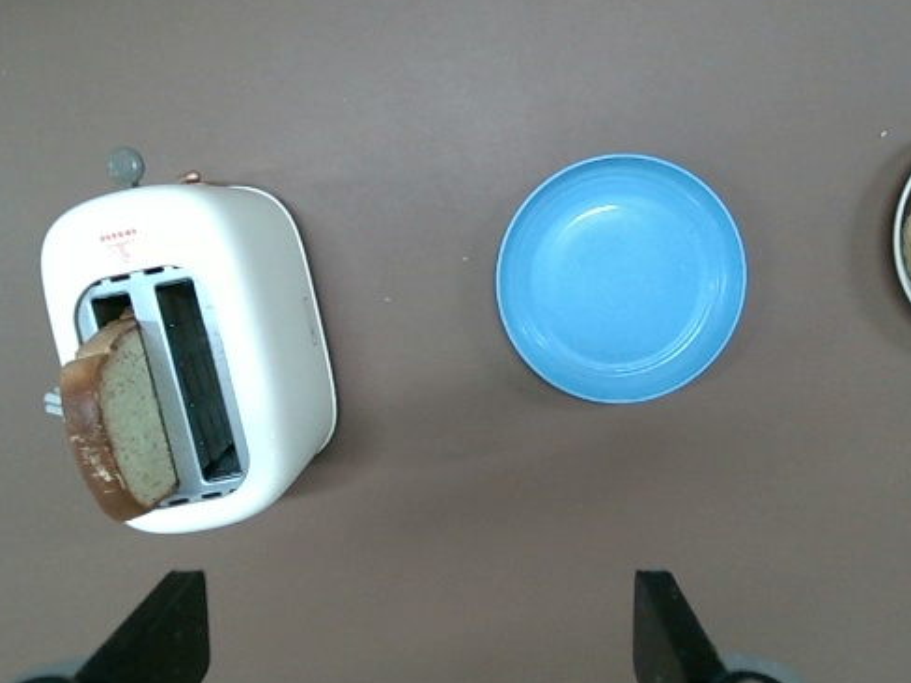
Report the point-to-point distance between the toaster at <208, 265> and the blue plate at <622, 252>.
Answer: approx. 32.2 cm
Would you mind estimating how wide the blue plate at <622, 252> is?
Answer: approx. 19.9 cm
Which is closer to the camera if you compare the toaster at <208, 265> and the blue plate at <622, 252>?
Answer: the toaster
